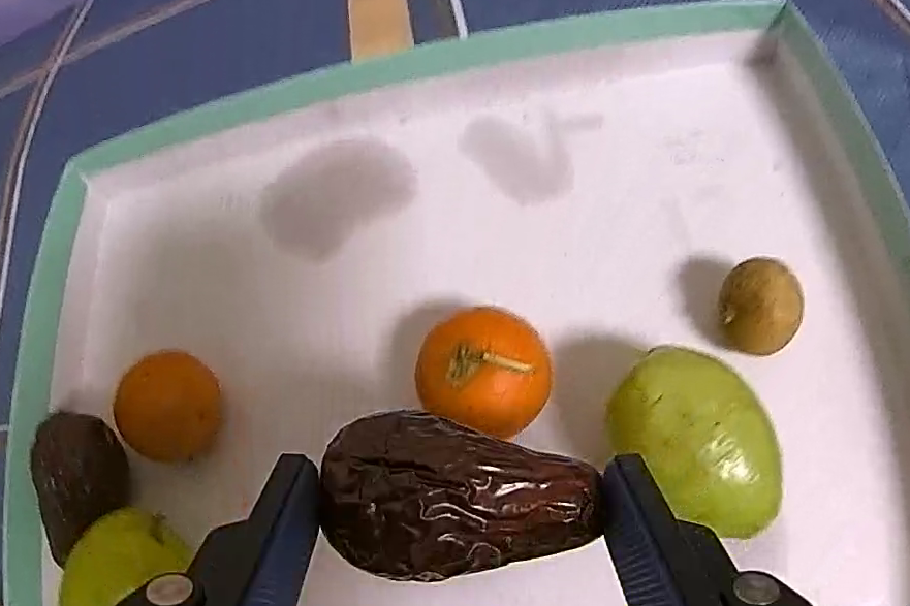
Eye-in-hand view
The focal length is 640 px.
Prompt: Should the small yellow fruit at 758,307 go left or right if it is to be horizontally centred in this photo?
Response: left

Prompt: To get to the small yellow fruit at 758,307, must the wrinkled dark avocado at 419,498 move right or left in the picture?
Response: right

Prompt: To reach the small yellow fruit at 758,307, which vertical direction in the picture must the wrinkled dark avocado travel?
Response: up

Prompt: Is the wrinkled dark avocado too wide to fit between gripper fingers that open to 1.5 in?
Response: no

